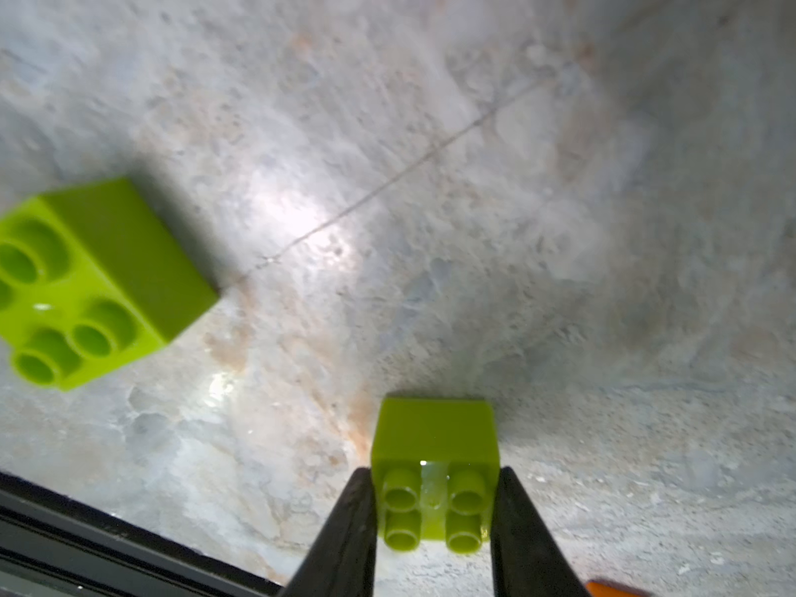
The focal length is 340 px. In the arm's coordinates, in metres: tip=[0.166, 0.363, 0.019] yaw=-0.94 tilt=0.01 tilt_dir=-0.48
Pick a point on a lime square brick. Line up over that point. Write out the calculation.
Lime square brick: at (436, 433)
Going straight down, the gripper lands at: (430, 486)
Gap right in the image ~ 0.001 m
Gap up in the image ~ 0.019 m
Image right, in the arm's axes = (cos(yaw), sin(yaw)) = (cos(-0.94), sin(-0.94)) = (0.590, -0.808)
Image up, in the arm's axes = (-sin(yaw), cos(yaw)) = (0.808, 0.590)
Move = gap right * image right + gap up * image up = 0.001 * (0.590, -0.808) + 0.019 * (0.808, 0.590) = (0.016, 0.010) m
New position = tip + move = (0.166, 0.363) + (0.016, 0.010) = (0.182, 0.373) m
Length of the move = sqrt(0.016**2 + 0.010**2) = 0.019 m
Lined up to begin with (within 0.02 m)? 0.019 < 0.02, so yes
